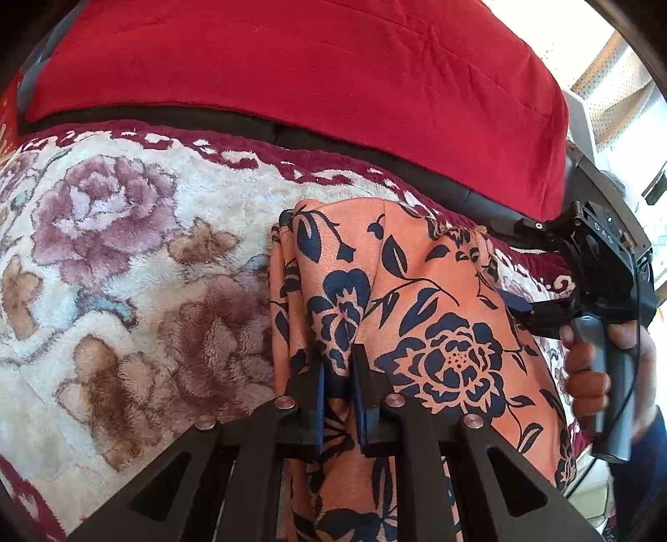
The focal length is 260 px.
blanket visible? yes
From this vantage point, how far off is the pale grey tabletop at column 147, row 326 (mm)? This photo doesn't show any pale grey tabletop.
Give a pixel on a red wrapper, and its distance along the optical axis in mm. This image doesn't seem to have a red wrapper in it.
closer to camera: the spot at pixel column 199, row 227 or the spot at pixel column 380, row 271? the spot at pixel column 380, row 271
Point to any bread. I can't see the bread here.
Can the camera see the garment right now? yes
